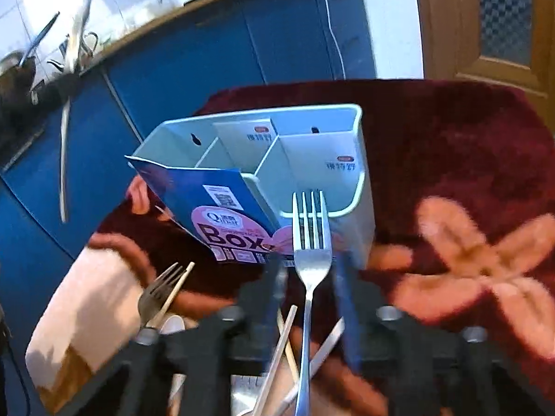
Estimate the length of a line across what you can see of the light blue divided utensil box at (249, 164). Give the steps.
True size ≈ 12.0 cm
Endpoints: (246, 111), (255, 262)
Size in the image = √((255 - 246)² + (262 - 111)²) = 151 px
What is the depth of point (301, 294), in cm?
20.4
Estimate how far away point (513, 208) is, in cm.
20.6
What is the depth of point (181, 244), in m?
0.27
